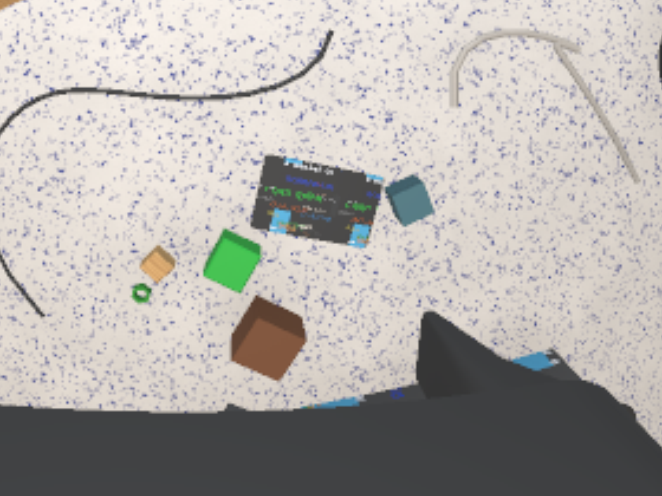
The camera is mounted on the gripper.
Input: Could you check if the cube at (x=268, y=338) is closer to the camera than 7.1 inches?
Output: No.
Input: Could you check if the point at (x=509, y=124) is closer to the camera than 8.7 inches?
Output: No.
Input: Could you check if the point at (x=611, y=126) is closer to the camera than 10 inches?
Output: No.
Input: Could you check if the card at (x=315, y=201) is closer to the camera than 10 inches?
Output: No.
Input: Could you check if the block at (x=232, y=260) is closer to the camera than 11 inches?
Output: No.
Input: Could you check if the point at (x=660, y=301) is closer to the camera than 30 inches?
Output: Yes.
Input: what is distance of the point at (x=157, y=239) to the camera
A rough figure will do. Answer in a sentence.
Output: It's 16 inches away.
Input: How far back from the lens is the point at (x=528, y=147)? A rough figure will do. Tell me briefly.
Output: 17 inches.
